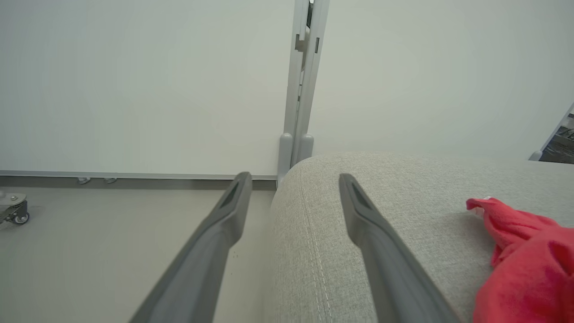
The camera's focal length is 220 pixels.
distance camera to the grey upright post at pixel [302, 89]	61 centimetres.
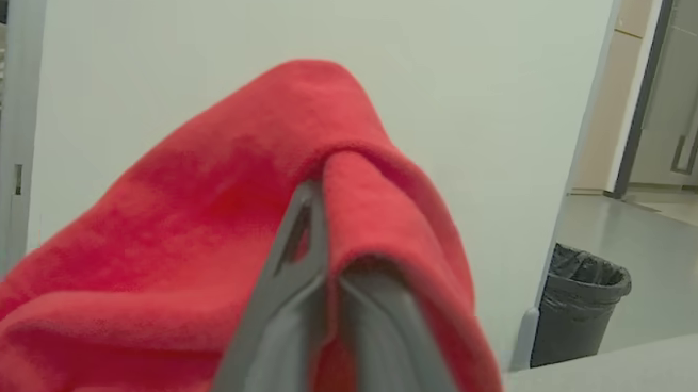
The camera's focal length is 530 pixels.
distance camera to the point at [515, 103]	95 centimetres.
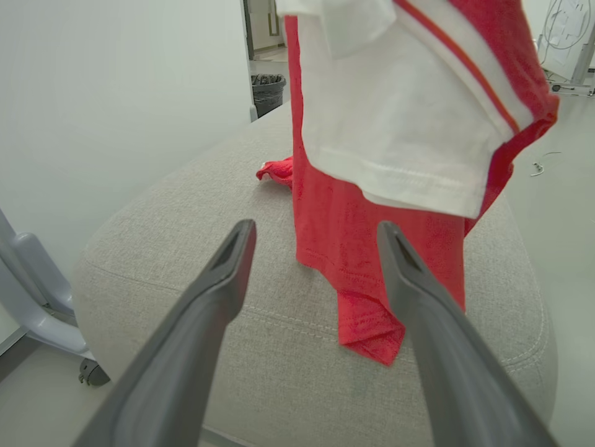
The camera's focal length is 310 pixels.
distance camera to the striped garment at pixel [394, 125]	14 centimetres.
